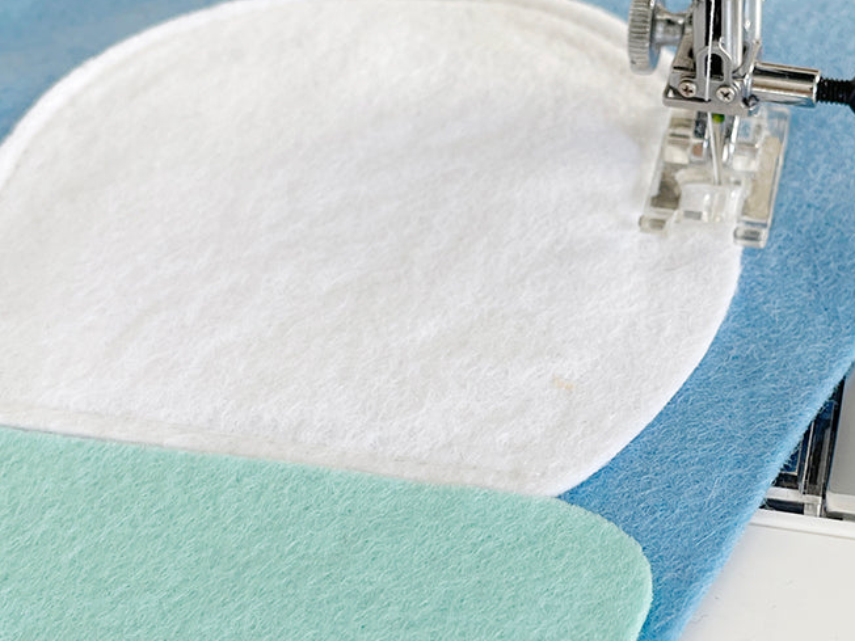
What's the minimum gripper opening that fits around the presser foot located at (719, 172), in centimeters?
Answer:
2.3 cm.
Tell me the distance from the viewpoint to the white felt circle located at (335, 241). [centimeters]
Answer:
34.2 cm.
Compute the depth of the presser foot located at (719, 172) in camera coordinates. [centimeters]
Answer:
33.8 cm.
